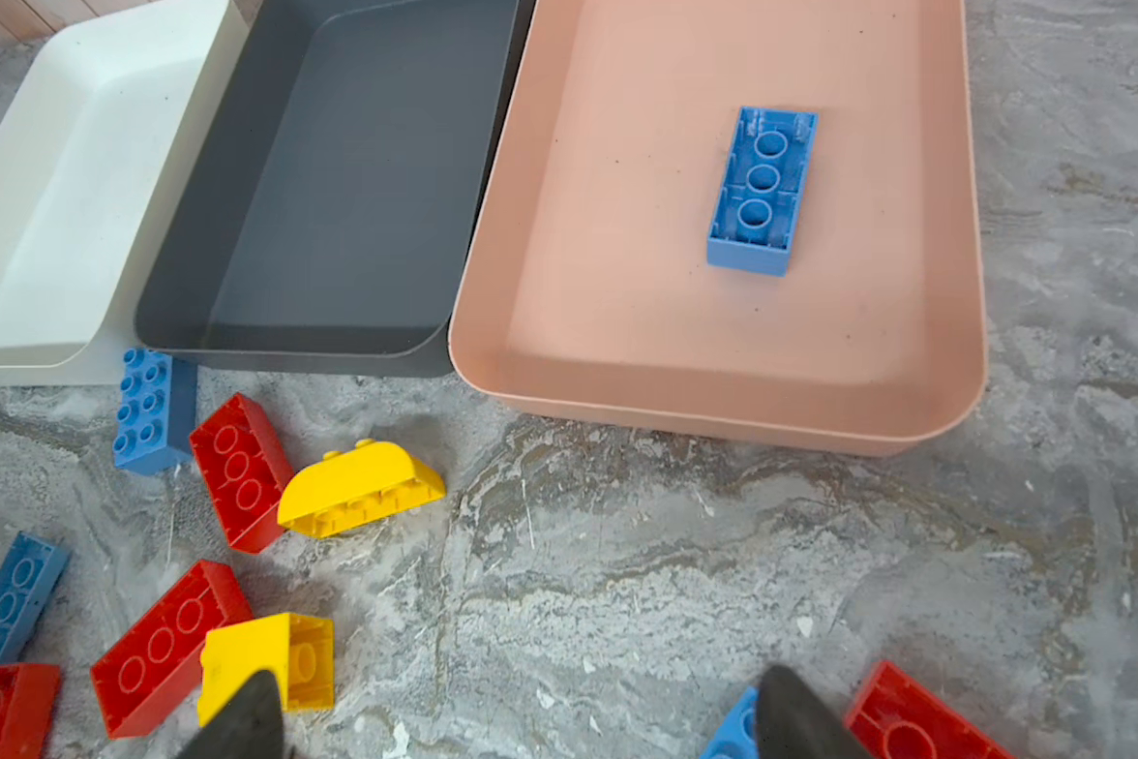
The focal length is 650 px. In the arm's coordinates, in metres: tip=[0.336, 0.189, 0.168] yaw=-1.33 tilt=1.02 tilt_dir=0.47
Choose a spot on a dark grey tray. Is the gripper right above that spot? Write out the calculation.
Dark grey tray: pixel (306, 274)
Spot straight below the gripper: (664, 710)
Gap right in the picture ≈ -0.171 m
Gap up in the picture ≈ 0.202 m
Picture right, in the arm's axes = (cos(yaw), sin(yaw)) = (cos(-1.33), sin(-1.33)) = (0.238, -0.971)
Picture up, in the arm's axes = (-sin(yaw), cos(yaw)) = (0.971, 0.238)
Move = gap right × picture right + gap up × picture up = -0.171 × (0.238, -0.971) + 0.202 × (0.971, 0.238) = (0.155, 0.214) m
Goal = tip + move = (0.336, 0.189) + (0.155, 0.214) = (0.491, 0.403) m
Length of the move = √(0.155² + 0.214²) = 0.264 m
Lined up (within 0.02 m)? 0.264 ≥ 0.02, so no
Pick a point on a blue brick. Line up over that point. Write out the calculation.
Blue brick: pixel (764, 181)
Spot straight below the gripper: (664, 710)
Gap right in the picture ≈ 0.067 m
Gap up in the picture ≈ 0.181 m
Picture right, in the arm's axes = (cos(yaw), sin(yaw)) = (cos(-1.33), sin(-1.33)) = (0.238, -0.971)
Picture up, in the arm's axes = (-sin(yaw), cos(yaw)) = (0.971, 0.238)
Move = gap right × picture right + gap up × picture up = 0.067 × (0.238, -0.971) + 0.181 × (0.971, 0.238) = (0.192, -0.022) m
Goal = tip + move = (0.336, 0.189) + (0.192, -0.022) = (0.528, 0.167) m
Length of the move = √(0.192² + (-0.022)²) = 0.193 m
Lined up before moving (within 0.02 m)? 0.193 ≥ 0.02, so no
